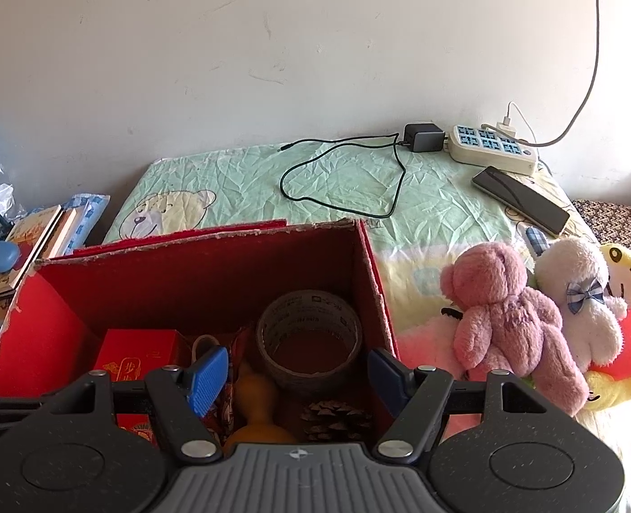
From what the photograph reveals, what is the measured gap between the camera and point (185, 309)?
0.287 metres

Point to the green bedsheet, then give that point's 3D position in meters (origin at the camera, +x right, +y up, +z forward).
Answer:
(232, 180), at (-0.134, 0.124, 0.522)

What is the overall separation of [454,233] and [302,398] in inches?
11.24

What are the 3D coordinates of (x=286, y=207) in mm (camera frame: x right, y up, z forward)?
(-41, 69, 462)

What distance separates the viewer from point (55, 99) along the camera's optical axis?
468 millimetres

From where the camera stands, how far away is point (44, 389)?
0.687 feet

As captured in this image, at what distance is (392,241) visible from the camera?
0.403 metres

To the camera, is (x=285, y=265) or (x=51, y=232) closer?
(x=285, y=265)

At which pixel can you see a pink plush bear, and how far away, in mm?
(509, 320), 205 mm

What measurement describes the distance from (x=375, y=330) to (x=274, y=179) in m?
0.373

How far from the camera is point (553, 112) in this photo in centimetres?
53.8

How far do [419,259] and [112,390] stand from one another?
35.5 centimetres

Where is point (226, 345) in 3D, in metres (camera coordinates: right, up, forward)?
(-0.086, -0.086, 0.309)

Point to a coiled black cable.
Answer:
[344,180]

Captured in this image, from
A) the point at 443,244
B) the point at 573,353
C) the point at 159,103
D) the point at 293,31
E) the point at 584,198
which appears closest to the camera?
the point at 573,353

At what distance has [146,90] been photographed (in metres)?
0.502

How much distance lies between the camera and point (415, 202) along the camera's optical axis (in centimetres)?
45.4

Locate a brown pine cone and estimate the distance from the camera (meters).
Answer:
[334,421], 0.214 meters

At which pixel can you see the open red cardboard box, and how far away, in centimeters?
(190, 266), 25.0 centimeters

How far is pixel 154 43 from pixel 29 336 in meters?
0.498

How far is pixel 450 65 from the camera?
19.57 inches

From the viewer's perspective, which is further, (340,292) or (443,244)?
(443,244)
